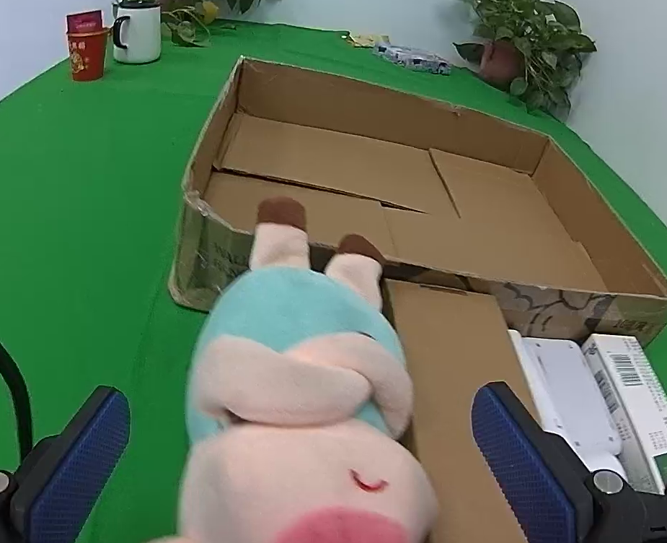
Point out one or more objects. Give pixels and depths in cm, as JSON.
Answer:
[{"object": "plush pig", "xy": [306, 455], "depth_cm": 13.6}, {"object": "long brown carton", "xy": [451, 411], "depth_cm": 20.7}]

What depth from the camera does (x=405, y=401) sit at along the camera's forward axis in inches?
7.26

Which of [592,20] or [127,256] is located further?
[592,20]

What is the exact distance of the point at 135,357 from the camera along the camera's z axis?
0.829 ft

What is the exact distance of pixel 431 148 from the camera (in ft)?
1.956

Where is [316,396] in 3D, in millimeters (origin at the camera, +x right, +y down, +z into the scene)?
(-6, 44, 152)

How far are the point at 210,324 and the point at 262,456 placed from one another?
0.252 ft

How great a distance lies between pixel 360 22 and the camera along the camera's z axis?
120.2 centimetres

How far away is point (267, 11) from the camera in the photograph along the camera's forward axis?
3.802 feet

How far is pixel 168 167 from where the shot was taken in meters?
0.434

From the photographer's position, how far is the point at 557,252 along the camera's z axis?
46.7cm

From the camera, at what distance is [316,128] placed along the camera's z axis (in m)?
0.567

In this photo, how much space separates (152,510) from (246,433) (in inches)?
3.95

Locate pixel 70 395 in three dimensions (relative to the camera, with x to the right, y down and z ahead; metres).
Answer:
(-0.152, 0.074, 0.219)

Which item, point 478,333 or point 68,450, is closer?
point 68,450

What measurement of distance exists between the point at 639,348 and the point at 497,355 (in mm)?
194

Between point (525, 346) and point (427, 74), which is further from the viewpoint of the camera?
point (427, 74)

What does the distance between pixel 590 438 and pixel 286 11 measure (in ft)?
4.316
